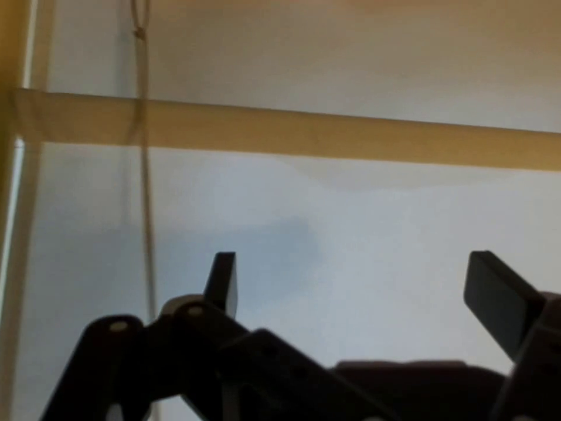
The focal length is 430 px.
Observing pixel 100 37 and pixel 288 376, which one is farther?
pixel 100 37

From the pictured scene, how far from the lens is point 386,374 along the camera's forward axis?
0.094m

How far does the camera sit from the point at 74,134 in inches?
8.02

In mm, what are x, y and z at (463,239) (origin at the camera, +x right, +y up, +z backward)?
(108, -17, -257)

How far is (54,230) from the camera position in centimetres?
19.6

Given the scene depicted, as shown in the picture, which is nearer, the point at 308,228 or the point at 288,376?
the point at 288,376

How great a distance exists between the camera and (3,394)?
18.3 cm

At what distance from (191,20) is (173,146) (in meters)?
0.071

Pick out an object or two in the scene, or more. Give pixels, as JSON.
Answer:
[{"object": "cord", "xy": [147, 193]}]

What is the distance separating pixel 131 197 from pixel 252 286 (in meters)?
0.074

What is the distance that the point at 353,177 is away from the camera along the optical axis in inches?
9.54

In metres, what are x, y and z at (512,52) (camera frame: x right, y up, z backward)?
(0.150, 0.103, -0.282)

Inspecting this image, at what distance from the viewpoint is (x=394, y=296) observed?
0.238 m

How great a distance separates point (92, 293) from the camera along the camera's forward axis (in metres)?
0.196

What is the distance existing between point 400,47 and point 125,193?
0.595 feet

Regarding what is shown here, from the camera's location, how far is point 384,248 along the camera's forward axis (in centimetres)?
24.1

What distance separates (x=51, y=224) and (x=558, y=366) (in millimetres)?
197
